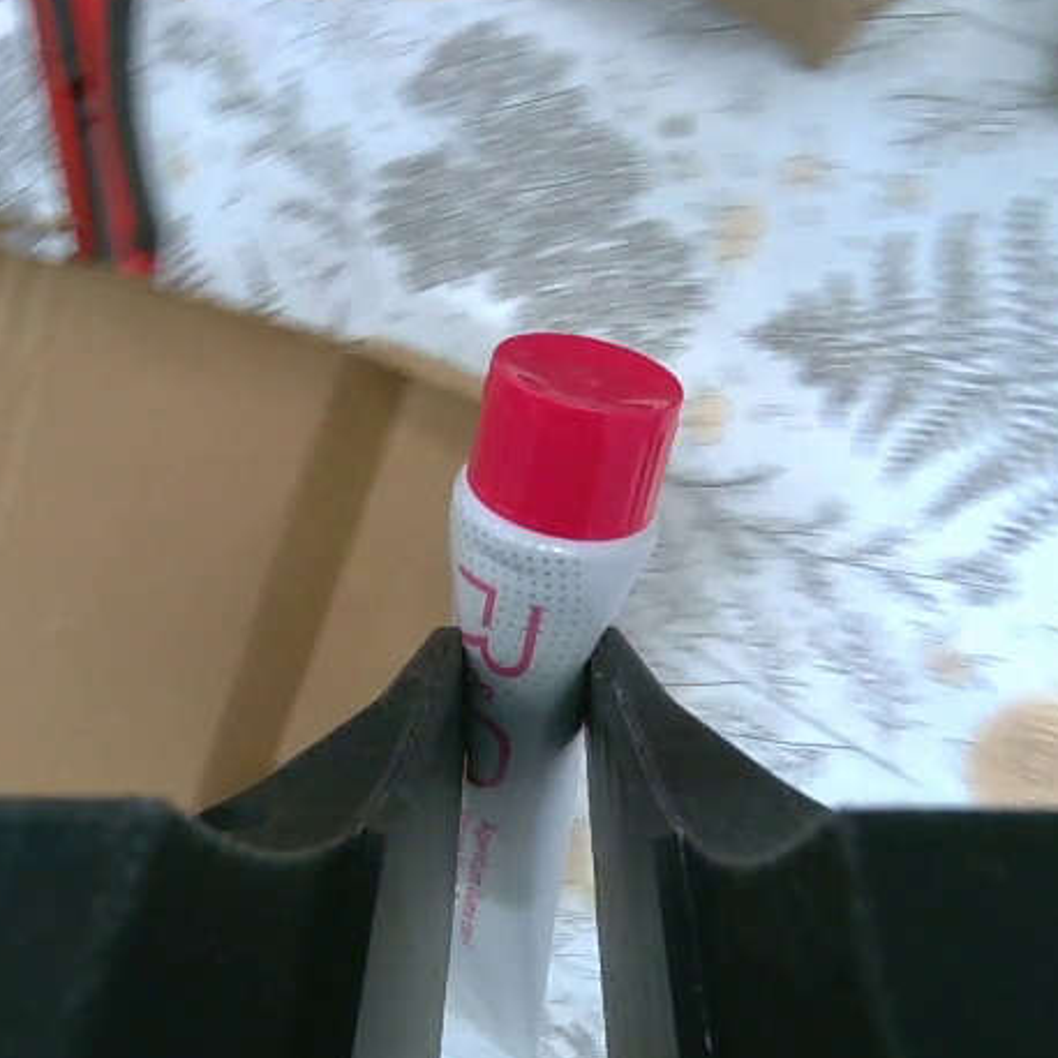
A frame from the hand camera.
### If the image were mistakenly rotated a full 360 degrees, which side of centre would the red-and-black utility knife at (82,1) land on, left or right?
Left.

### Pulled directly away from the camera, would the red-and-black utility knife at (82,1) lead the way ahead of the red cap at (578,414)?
Yes.

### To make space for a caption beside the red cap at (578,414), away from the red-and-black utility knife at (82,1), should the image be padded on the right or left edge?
Right.

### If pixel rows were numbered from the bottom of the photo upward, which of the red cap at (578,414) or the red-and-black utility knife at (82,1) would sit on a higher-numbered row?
The red-and-black utility knife.

